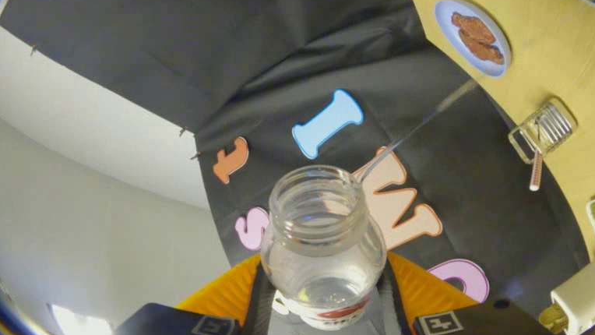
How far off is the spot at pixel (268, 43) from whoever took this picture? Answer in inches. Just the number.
37.8
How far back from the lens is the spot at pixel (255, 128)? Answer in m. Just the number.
1.268
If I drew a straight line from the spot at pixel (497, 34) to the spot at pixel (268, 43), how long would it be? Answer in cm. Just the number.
90.8
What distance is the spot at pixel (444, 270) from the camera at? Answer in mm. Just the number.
593
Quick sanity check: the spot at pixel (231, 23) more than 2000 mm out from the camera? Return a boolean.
false
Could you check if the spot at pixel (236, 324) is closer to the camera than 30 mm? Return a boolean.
false
